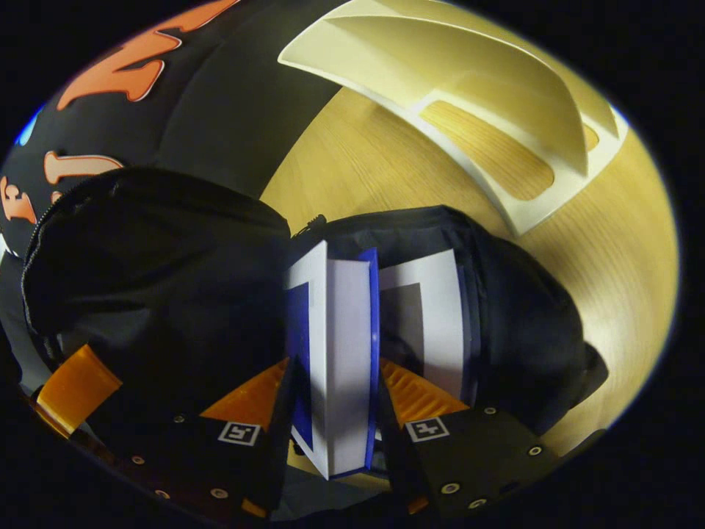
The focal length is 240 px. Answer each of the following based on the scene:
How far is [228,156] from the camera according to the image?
0.45 metres

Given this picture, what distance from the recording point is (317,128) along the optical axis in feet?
1.38

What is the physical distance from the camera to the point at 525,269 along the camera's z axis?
123 millimetres

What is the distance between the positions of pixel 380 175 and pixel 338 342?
0.777 ft

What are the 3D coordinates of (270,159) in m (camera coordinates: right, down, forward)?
(-0.200, -0.306, 0.519)

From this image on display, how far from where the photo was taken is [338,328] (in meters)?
0.10

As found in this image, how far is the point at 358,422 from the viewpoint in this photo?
0.10m

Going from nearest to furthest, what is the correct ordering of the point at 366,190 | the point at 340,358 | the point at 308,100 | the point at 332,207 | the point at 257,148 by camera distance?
the point at 340,358 < the point at 366,190 < the point at 332,207 < the point at 308,100 < the point at 257,148

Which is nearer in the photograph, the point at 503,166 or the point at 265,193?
the point at 503,166

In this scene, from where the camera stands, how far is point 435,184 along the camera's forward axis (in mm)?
209

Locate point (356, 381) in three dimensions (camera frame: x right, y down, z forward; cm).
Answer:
(0.4, 6.5, 10.2)

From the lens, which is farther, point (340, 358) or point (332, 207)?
point (332, 207)

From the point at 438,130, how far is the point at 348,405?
0.940 ft

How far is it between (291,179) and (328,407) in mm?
485

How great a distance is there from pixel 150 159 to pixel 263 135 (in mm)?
282

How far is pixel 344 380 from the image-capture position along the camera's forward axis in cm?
10.0

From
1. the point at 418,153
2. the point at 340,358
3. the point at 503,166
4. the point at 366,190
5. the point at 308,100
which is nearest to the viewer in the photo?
the point at 340,358

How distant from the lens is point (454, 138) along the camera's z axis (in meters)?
0.19

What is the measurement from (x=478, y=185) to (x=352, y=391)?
0.657ft

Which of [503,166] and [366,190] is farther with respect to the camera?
[366,190]

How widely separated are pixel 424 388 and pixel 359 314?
0.05 metres

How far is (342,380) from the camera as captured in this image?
9.9cm

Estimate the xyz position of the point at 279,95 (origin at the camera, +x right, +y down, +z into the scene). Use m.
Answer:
(-0.138, -0.410, 0.355)
